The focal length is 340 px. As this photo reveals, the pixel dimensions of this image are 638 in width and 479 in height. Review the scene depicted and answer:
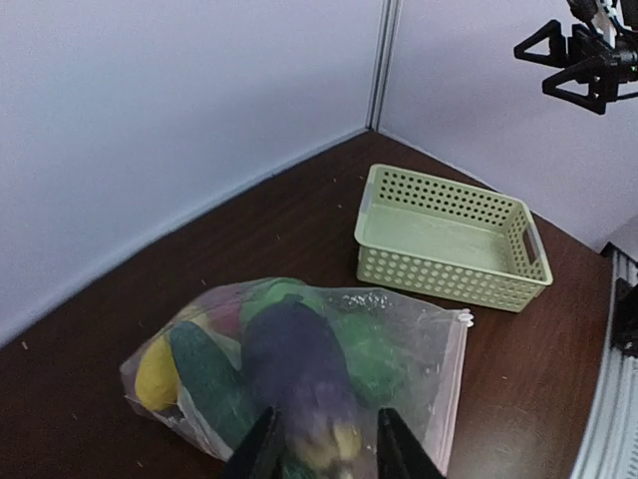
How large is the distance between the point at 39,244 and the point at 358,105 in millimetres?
769

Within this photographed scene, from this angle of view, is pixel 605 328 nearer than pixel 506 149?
Yes

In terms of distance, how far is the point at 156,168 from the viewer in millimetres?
482

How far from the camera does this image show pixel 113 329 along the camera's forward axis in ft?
1.281

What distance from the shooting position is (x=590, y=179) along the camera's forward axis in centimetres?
58.1

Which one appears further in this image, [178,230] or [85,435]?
[178,230]

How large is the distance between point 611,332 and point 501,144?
48.2cm

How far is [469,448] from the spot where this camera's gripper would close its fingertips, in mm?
332

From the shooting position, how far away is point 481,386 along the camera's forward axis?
0.378 m

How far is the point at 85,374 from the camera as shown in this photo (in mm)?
338

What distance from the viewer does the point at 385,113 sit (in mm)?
863

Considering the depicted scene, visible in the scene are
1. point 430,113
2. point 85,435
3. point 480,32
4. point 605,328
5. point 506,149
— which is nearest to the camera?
point 85,435

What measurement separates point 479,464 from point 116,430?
0.423 metres

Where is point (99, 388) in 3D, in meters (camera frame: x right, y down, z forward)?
(-0.286, 0.174, 0.330)

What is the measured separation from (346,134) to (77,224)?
0.658 meters

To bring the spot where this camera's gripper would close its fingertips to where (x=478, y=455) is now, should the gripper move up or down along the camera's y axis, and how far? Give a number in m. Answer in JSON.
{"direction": "down", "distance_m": 0.186}

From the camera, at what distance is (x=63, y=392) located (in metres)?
0.314

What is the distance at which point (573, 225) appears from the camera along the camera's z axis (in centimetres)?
65.8

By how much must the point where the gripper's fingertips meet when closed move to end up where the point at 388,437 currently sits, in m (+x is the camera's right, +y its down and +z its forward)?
(0.015, -0.004, -0.016)

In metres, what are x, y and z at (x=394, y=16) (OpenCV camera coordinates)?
(0.165, -0.575, 0.680)

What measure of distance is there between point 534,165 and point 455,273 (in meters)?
0.452

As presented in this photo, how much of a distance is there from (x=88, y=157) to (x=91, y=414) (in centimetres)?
34.2

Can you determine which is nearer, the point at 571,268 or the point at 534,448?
the point at 534,448

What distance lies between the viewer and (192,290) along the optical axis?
452 mm

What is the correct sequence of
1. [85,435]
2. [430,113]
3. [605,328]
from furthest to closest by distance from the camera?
1. [430,113]
2. [605,328]
3. [85,435]

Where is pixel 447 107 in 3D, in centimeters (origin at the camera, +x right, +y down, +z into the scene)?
(29.4, -35.0, 73.9)

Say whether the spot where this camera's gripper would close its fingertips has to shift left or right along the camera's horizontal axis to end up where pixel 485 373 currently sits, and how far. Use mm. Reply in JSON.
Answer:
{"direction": "right", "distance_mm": 209}
